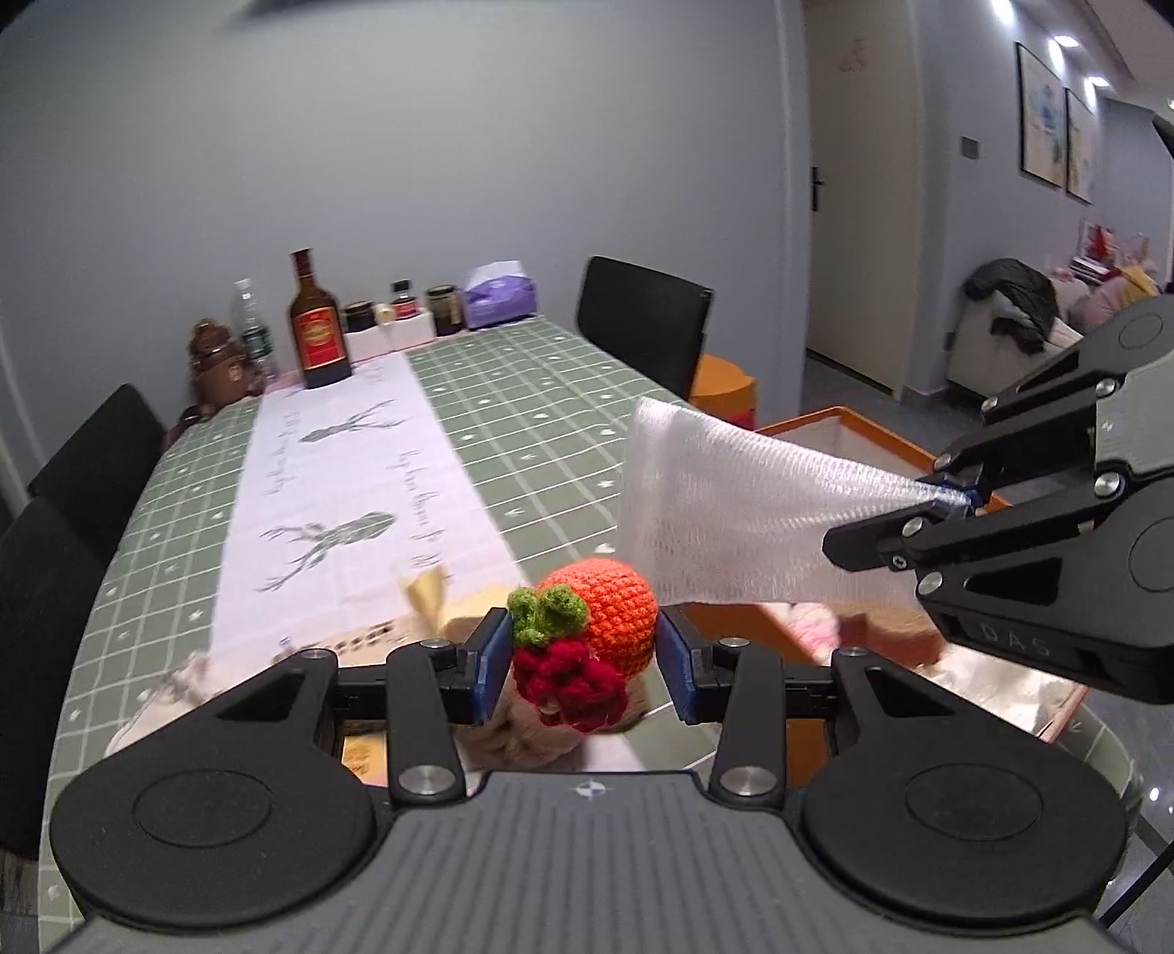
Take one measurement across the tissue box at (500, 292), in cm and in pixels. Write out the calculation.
True size: about 15.4 cm
Endpoints: (462, 301), (535, 285)
Size in the image = sqrt((535 - 462)^2 + (301 - 285)^2) = 75 px
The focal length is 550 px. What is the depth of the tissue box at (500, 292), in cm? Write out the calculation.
Depth = focal length * true size / size in the image = 550 * 15.4 / 75 = 112.9 cm
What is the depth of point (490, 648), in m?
0.119
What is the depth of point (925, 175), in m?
1.717
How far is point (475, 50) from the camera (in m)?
0.853
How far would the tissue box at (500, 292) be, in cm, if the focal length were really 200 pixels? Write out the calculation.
Depth = focal length * true size / size in the image = 200 * 15.4 / 75 = 41.1 cm
